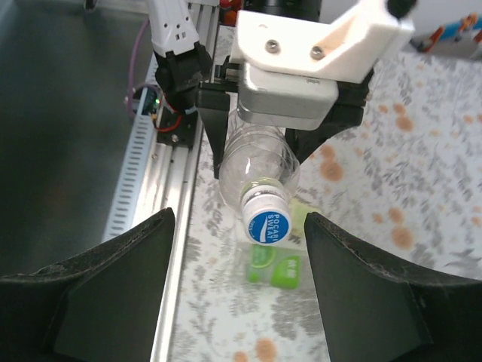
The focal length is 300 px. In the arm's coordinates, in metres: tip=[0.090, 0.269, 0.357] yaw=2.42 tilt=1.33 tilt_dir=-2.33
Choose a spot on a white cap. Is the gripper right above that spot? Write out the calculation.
White cap: pixel (266, 219)
Spot straight below the gripper: (214, 290)
Error right in the picture: about 0.019 m
Error up in the picture: about 0.009 m
Picture right, in the arm's axes = (cos(yaw), sin(yaw)) = (cos(2.42), sin(2.42)) = (-0.751, 0.661)
Picture up, in the arm's axes = (-sin(yaw), cos(yaw)) = (-0.661, -0.751)
Move = error right * picture right + error up * picture up = 0.019 * (-0.751, 0.661) + 0.009 * (-0.661, -0.751) = (-0.020, 0.006) m
Target = tip + move = (0.090, 0.269) + (-0.020, 0.006) = (0.070, 0.275) m
Length of the move = sqrt((-0.020)^2 + 0.006^2) = 0.021 m
Lined up (within 0.02 m)? 0.021 >= 0.02, so no
